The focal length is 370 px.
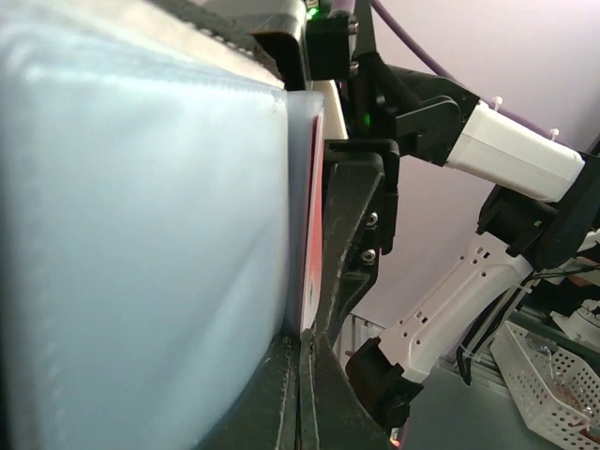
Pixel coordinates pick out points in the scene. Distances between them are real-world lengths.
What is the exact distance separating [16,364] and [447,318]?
1.463 ft

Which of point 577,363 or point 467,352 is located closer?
point 467,352

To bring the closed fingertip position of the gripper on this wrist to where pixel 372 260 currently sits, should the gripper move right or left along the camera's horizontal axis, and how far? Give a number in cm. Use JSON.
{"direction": "right", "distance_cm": 3.6}

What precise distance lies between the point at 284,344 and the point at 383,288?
732mm

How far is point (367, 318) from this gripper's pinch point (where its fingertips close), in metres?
0.76

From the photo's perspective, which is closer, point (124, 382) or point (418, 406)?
point (124, 382)

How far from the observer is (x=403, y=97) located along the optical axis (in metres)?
0.24

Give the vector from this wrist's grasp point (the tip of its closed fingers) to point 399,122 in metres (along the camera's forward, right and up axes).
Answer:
(0.143, 0.066, 0.099)

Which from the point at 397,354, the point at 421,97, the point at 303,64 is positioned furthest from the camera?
the point at 397,354

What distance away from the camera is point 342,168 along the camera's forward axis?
0.520 ft

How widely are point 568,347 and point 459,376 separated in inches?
22.74

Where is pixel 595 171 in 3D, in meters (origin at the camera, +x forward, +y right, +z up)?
(0.352, 0.290, 0.050)

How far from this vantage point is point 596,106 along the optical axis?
0.61m

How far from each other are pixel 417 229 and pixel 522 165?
0.41m

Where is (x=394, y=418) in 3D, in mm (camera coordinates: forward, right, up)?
(449, 120, -242)

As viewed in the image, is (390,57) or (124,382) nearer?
(124,382)

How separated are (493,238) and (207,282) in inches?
16.88

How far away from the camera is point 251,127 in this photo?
0.263 feet

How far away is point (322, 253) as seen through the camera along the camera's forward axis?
132 millimetres

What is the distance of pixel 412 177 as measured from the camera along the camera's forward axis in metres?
0.70

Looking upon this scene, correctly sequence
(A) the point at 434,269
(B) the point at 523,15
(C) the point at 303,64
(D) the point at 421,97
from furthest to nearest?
1. (A) the point at 434,269
2. (B) the point at 523,15
3. (D) the point at 421,97
4. (C) the point at 303,64

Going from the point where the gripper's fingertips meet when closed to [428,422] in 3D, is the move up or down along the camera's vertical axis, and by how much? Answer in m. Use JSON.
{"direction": "down", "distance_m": 0.294}

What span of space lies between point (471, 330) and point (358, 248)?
711 mm

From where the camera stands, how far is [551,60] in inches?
23.51

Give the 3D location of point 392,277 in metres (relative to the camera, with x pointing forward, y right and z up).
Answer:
(0.771, 0.200, -0.115)

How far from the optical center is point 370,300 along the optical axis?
0.80 metres

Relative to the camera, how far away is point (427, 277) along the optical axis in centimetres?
76.1
